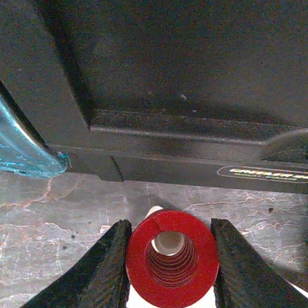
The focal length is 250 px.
lateral/vertical alignment correction for the large red spring at pixel x=172, y=272
Report lengths in mm. Count left and up as positive.
2, -13
